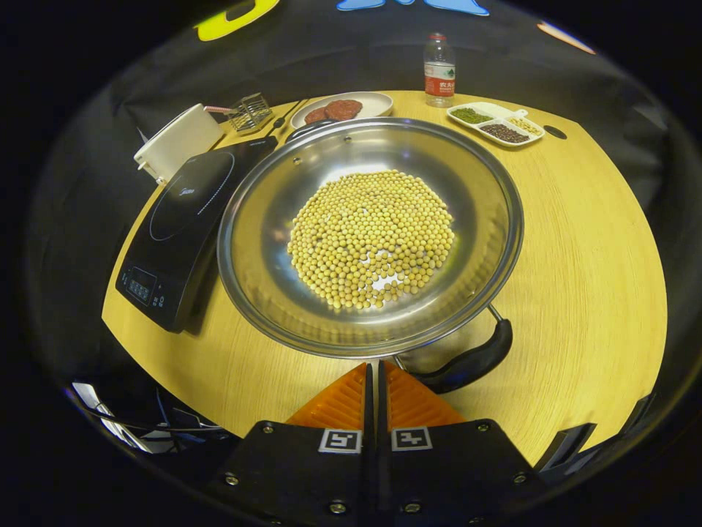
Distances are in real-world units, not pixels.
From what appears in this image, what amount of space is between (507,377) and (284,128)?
2.009ft

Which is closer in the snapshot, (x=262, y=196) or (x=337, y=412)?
(x=337, y=412)

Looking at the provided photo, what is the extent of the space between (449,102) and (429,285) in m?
0.448

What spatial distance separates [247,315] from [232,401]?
15.0 centimetres

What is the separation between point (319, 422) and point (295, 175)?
0.840 ft

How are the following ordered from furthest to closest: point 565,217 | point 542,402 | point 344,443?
point 565,217 > point 542,402 > point 344,443

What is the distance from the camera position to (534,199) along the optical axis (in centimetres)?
22.1

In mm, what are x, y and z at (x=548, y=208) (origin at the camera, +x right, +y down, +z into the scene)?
(244, -81, 210)

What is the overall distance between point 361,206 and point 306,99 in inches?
21.97

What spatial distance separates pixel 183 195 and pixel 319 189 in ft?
0.798

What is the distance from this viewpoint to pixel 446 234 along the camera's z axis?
7.91 inches

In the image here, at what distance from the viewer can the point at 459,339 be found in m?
0.176

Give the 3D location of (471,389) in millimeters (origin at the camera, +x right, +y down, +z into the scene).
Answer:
(100, 122, 153)

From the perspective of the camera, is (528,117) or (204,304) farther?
(528,117)

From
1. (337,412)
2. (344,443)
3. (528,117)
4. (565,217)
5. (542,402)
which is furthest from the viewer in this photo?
(528,117)

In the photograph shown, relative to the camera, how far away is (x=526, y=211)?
217 millimetres

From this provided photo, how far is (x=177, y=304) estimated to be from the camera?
0.204 m

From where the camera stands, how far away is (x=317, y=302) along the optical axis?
20.0cm

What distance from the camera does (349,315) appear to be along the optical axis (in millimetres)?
190

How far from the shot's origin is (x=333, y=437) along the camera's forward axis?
6.1cm

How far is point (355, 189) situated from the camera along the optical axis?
24.6cm

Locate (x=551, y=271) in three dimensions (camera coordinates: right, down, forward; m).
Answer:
(0.206, 0.008, 0.178)
